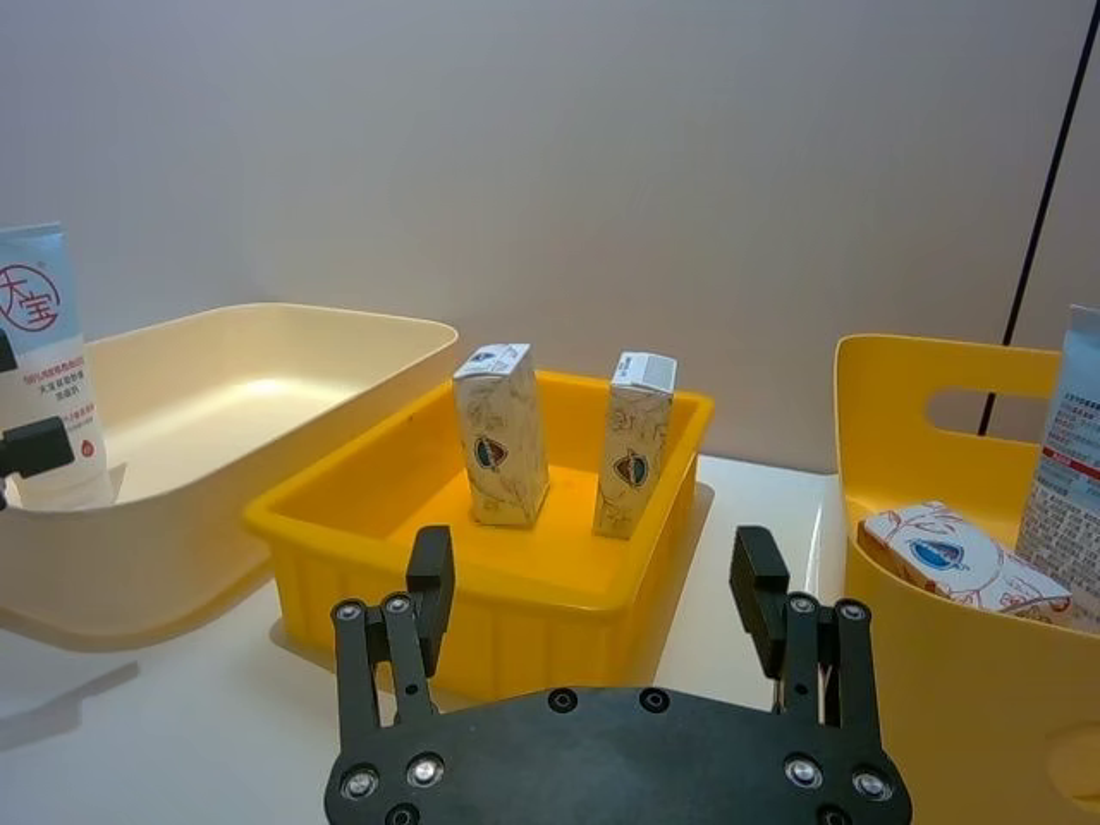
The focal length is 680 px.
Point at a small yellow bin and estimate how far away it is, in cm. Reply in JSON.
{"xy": [559, 605], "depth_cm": 24.5}
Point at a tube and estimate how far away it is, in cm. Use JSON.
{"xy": [40, 318], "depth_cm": 38.6}
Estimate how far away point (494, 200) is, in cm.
52.5
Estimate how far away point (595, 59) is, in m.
0.462
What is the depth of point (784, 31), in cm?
41.7
